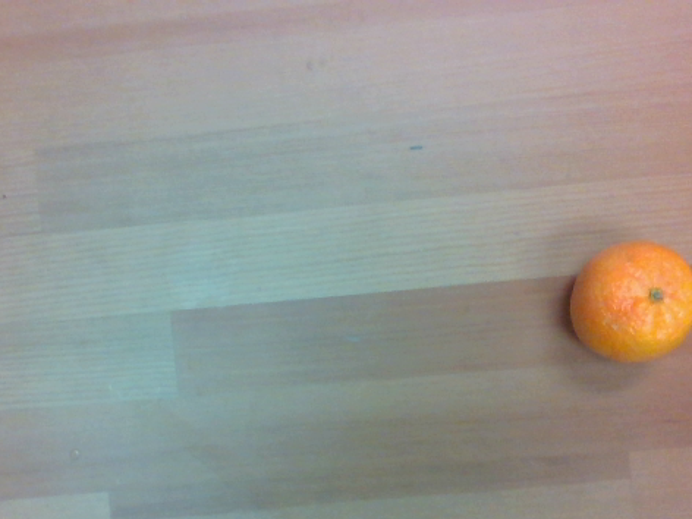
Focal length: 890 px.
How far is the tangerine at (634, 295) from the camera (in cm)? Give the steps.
Physical span ≈ 5.3 cm
Edges: (634, 242), (634, 361)
Apparent span = 361 − 242 = 119 px
Distance from the camera = focal length × physical span ÷ apparent span = 890 × 5.3 ÷ 119 = 39.6 cm
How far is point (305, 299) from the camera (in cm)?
44.2
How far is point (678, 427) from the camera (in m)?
0.432
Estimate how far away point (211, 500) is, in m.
0.438
